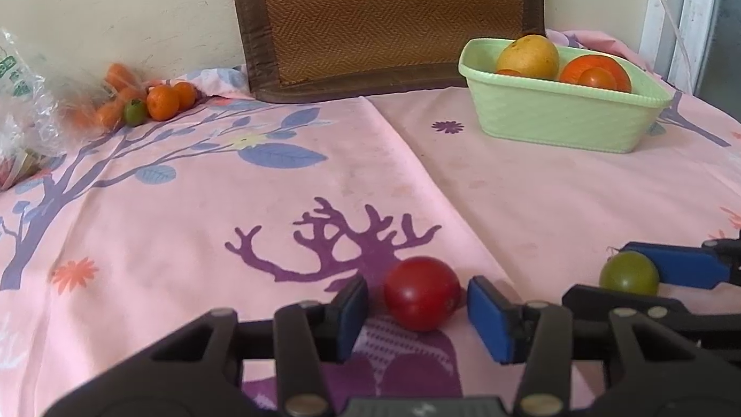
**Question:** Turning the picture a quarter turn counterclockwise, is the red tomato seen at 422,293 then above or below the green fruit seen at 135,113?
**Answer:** Above.

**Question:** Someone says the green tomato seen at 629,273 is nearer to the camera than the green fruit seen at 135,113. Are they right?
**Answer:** Yes.

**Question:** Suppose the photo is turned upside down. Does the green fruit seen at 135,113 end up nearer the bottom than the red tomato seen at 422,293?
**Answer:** Yes.

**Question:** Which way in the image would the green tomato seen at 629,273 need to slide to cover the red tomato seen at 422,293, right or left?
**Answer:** Left.

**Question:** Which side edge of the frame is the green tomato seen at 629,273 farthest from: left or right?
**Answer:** Left.

